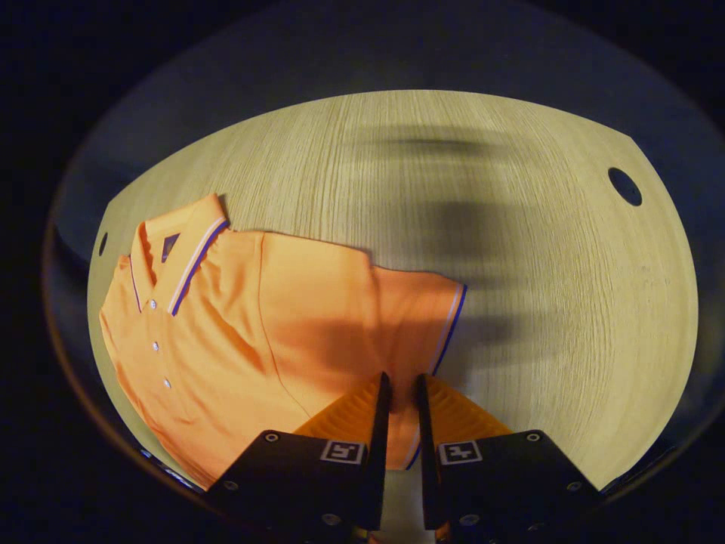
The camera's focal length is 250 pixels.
<question>What's the camera's distance to the orange polo shirt at (x=240, y=332)?
Options: 0.652 meters | 1.336 meters | 0.319 meters | 0.156 meters</question>
<answer>0.156 meters</answer>
<question>Check whether the distance from the camera to the spot at pixel (x=550, y=397) is below 0.05 meters.
Options: No | Yes</question>
<answer>No</answer>
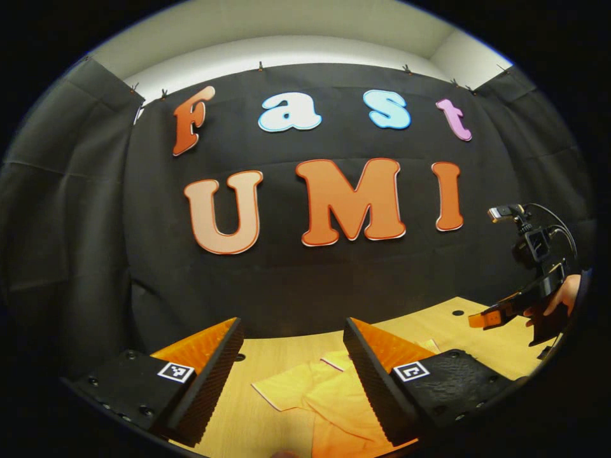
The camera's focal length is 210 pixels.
<question>What's the camera's distance to the spot at pixel (x=208, y=99)?
Options: 0.668 meters | 0.221 meters | 0.319 meters | 0.462 meters</question>
<answer>0.668 meters</answer>
<question>Check whether the distance from the camera to the spot at pixel (x=405, y=135) is below 1.8 meters.
Options: No | Yes</question>
<answer>Yes</answer>
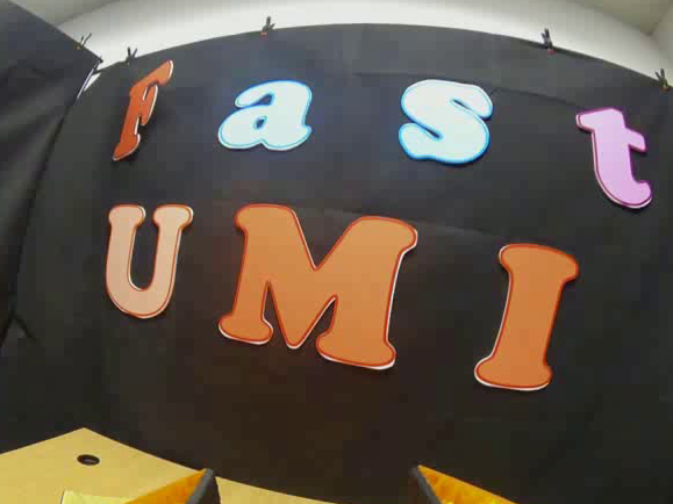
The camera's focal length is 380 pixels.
<question>What's the camera's distance to the spot at pixel (x=59, y=501)?
Options: 0.602 meters | 0.349 meters | 0.202 meters</question>
<answer>0.349 meters</answer>
<question>Check whether the distance from the camera to the spot at pixel (x=501, y=438) is below 0.9 meters.
Options: Yes | No</question>
<answer>Yes</answer>
